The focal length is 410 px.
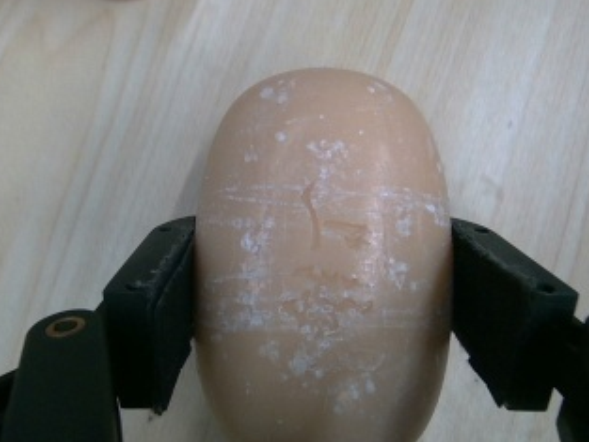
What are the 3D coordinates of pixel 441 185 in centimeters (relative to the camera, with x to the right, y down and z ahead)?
(3.2, -0.8, 8.9)

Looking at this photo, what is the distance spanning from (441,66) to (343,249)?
80mm

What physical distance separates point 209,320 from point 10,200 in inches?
3.27

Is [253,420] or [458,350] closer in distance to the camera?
[253,420]

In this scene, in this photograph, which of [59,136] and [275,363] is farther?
[59,136]

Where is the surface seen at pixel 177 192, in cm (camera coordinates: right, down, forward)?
(-3.4, -0.8, 11.9)

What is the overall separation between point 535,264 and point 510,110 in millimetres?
66

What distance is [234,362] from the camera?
75 millimetres

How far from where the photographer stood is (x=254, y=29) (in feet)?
0.41

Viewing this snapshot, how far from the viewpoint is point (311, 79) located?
0.285 ft

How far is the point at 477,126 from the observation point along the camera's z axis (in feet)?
0.40

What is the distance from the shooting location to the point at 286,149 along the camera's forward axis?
0.259 ft

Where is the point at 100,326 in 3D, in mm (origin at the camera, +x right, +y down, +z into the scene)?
(-31, 17, 64)

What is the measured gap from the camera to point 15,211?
11.8cm

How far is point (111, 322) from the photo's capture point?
0.217 ft

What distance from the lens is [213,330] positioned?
0.08 m

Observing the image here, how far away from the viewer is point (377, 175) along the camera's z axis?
3.10 inches

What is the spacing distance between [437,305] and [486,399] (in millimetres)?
53

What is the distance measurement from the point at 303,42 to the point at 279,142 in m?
0.06

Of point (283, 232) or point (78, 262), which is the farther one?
point (78, 262)

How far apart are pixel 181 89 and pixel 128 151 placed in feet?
0.08
